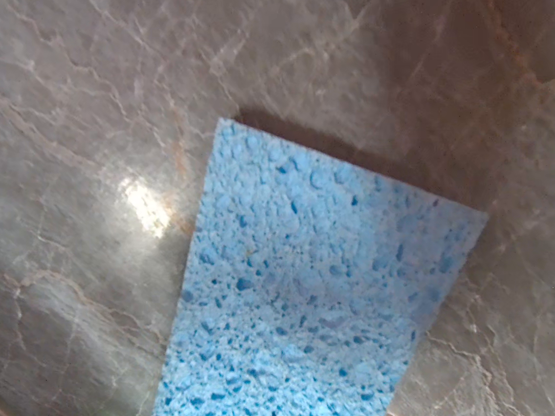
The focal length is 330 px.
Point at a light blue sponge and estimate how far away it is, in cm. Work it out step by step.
Location: (300, 317)
Opposite edges: (180, 295), (403, 375)
Apparent size = √((403 − 180)² + (375 − 295)²) = 237 px
Real size ≈ 7.3 cm
Distance = focal length × real size ÷ apparent size = 330 × 7.3 ÷ 237 = 10.2 cm
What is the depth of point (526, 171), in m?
0.10
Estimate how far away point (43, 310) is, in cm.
11.6
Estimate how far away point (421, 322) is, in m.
0.10
